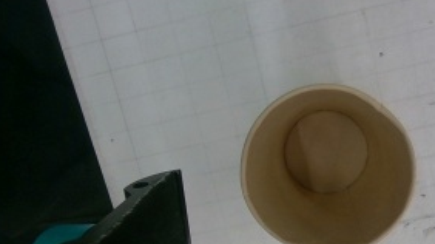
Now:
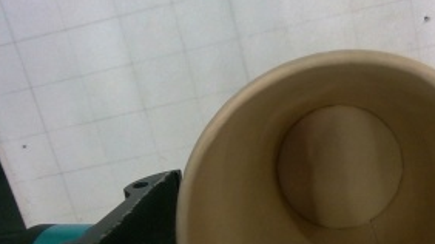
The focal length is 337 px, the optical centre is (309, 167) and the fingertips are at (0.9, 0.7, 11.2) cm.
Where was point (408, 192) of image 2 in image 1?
[371, 166]
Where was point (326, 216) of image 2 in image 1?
[318, 186]
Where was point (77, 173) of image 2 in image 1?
[148, 158]
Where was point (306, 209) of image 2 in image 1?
[305, 181]
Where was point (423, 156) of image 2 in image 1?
[376, 141]
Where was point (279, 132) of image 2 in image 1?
[286, 130]
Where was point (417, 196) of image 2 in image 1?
[374, 167]
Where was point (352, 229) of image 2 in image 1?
[335, 193]
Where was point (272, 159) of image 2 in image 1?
[281, 147]
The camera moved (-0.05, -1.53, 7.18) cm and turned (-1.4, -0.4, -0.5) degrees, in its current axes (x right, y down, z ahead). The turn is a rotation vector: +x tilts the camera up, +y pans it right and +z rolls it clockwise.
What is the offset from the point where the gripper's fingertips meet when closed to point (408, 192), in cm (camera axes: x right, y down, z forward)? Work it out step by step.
In image 1: (371, 166)
Lens distortion: small
With the camera's turn undone = (371, 166) rotated by (1.4, 0.4, 0.5) degrees = (374, 158)
Shift in x = 374 − 408 = -34 px
Pixels from centre = 374 − 309 = 65 px
Depth = (focal length × move right − pixels from centre × move ahead) / shift = (337 × (-0.05) − 65 × 7.18) / (-34) = (-16.85 − 466.7) / (-34) = -483.55 / (-34) = 14.2 cm
Right of the camera = (x − centre x) × depth / focal length = (408 − 309) × 14.2 / 337 = 4.2 cm
Down from the camera = (y − centre y) × depth / focal length = (192 − 167) × 14.2 / 337 = 1.1 cm
From the fingertips = (right, down, depth) − fingertips = (4.2, 1.1, 14.2) − (0.9, 0.7, 11.2) = (3.3, 0.4, 3.0) cm
Between the fingers? no
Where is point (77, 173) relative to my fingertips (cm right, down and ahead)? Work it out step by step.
In image 1: (148, 158)
Lens distortion: small
With the camera's turn undone = (148, 158) rotated by (1.4, 0.4, 0.5) degrees = (151, 148)
Shift in x = 151 − 77 = 74 px
Pixels from centre = 151 − 309 = -158 px
Depth = (focal length × move right − pixels from centre × move ahead) / shift = (337 × (-0.05) − (-158) × 7.18) / 74 = (-16.85 − (-1134.44)) / 74 = 1117.59 / 74 = 15.1 cm
Right of the camera = (x − centre x) × depth / focal length = (77 − 309) × 15.1 / 337 = -10.4 cm
Down from the camera = (y − centre y) × depth / focal length = (173 − 167) × 15.1 / 337 = 0.3 cm
From the fingertips = (right, down, depth) − fingertips = (-10.4, 0.3, 15.1) − (0.9, 0.7, 11.2) = (-11.3, -0.4, 3.9) cm
Between the fingers? no
